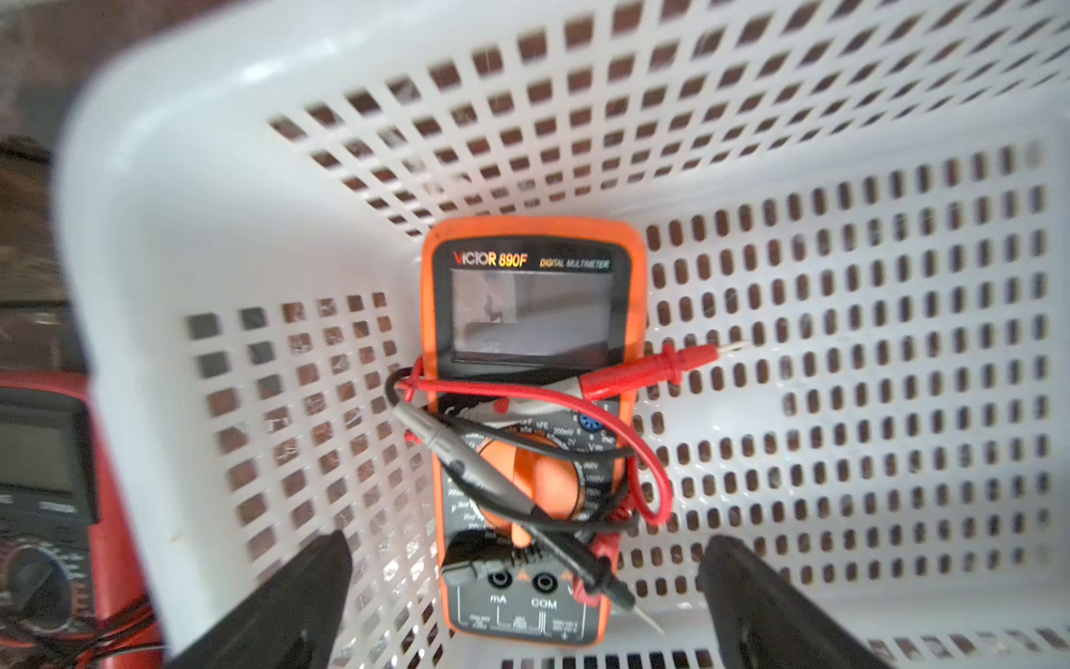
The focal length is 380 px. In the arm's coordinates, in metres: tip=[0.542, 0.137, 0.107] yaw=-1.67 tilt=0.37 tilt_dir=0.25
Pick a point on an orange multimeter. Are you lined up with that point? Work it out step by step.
Orange multimeter: at (533, 429)
Spot straight below the gripper: (538, 479)
Error right in the image ≈ -0.001 m
Error up in the image ≈ 0.015 m
Image right, in the arm's axes = (cos(yaw), sin(yaw)) = (cos(-1.67), sin(-1.67)) = (-0.099, -0.995)
Image up, in the arm's axes = (-sin(yaw), cos(yaw)) = (0.995, -0.099)
Move = error right × image right + error up × image up = -0.001 × (-0.099, -0.995) + 0.015 × (0.995, -0.099) = (0.015, 0.000) m
Goal = tip + move = (0.542, 0.137) + (0.015, 0.000) = (0.557, 0.137) m
Length of the move = √(0.015² + 0.000²) = 0.015 m
Lined up (within 0.02 m)? 0.015 < 0.02, so yes
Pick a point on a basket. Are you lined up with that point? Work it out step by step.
Basket: at (144, 290)
Spot straight below the gripper: (538, 479)
Error right in the image ≈ -0.090 m
Error up in the image ≈ 0.060 m
Image right, in the arm's axes = (cos(yaw), sin(yaw)) = (cos(-1.67), sin(-1.67)) = (-0.099, -0.995)
Image up, in the arm's axes = (-sin(yaw), cos(yaw)) = (0.995, -0.099)
Move = error right × image right + error up × image up = -0.090 × (-0.099, -0.995) + 0.060 × (0.995, -0.099) = (0.069, 0.084) m
Goal = tip + move = (0.542, 0.137) + (0.069, 0.084) = (0.611, 0.221) m
Length of the move = √(0.069² + 0.084²) = 0.109 m
Lined up (within 0.02 m)? 0.109 ≥ 0.02, so no
